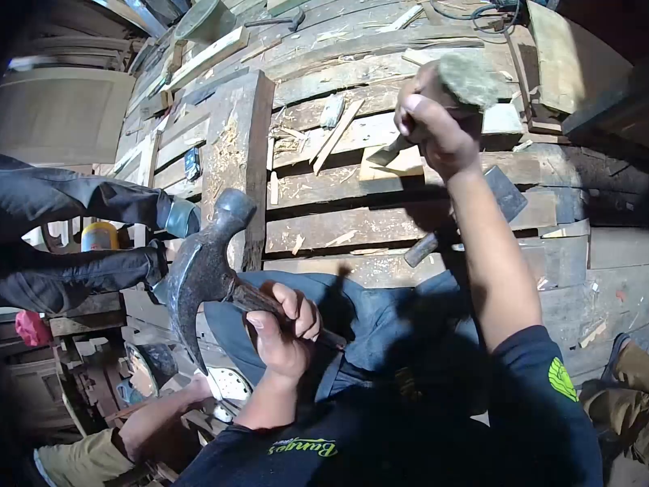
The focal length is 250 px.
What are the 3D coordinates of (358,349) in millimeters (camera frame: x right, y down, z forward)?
(67, 218, 480)

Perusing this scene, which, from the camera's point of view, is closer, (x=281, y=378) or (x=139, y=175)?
(x=281, y=378)

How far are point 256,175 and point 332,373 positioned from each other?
1.462 ft

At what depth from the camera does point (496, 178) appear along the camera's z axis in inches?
14.34

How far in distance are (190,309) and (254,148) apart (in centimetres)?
47.4

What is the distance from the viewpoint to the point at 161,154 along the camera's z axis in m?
0.758

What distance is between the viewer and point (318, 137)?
0.520 m

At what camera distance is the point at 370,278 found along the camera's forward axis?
1.638ft

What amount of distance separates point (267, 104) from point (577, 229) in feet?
2.744

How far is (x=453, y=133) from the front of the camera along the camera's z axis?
0.157 metres

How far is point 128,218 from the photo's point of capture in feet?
1.664

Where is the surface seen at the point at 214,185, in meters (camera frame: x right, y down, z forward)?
(-0.258, -0.134, 0.533)

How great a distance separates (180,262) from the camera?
0.434 feet

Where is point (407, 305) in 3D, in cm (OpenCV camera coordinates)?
(15.2, 11.4, 43.1)

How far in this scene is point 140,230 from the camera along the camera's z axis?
0.793 metres

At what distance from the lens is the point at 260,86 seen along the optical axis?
1.613 ft

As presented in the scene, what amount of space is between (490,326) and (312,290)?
0.332 m

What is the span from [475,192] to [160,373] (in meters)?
1.098

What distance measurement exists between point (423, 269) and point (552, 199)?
0.322 meters
